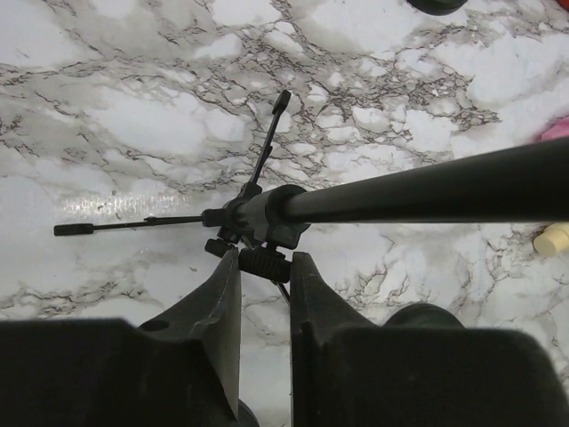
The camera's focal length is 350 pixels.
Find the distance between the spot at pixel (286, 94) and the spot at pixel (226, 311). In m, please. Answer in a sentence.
Between the spot at pixel (286, 94) and the spot at pixel (226, 311), the distance is 0.233 m.
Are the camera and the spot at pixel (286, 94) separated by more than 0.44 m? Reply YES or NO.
NO
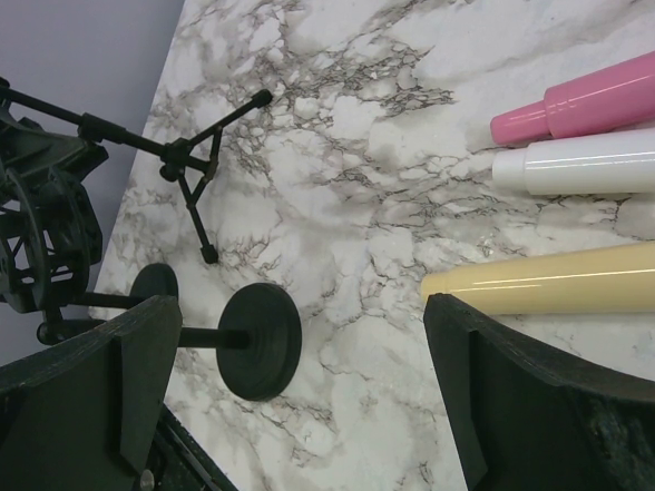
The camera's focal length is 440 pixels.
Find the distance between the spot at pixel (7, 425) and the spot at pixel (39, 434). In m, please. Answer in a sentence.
Between the spot at pixel (7, 425) and the spot at pixel (39, 434), the distance is 0.009 m.
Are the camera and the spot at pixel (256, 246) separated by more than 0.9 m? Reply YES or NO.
NO
